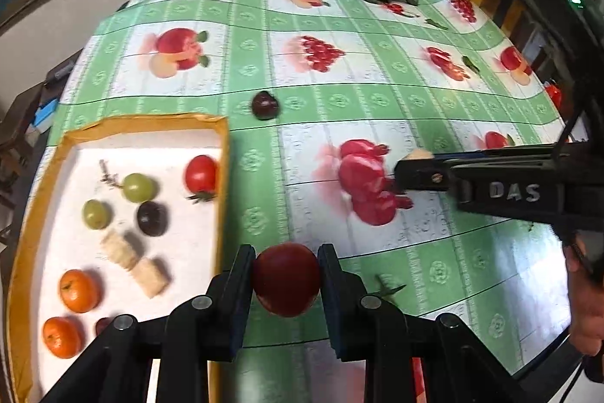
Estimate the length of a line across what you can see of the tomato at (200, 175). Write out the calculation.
True span ~ 3.2 cm
Opposite edges: (198, 194), (204, 154)
Apparent span = sqrt((204 - 198)**2 + (194 - 154)**2) = 40 px
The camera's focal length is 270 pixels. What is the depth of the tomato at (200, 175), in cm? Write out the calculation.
Distance from the camera = focal length * true span / apparent span = 270 * 3.2 / 40 = 21.6 cm
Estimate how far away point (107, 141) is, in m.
0.22
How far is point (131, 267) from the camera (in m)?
0.17
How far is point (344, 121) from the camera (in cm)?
26.4
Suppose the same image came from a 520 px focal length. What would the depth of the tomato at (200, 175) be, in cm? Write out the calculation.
Distance from the camera = focal length * true span / apparent span = 520 * 3.2 / 40 = 41.6 cm
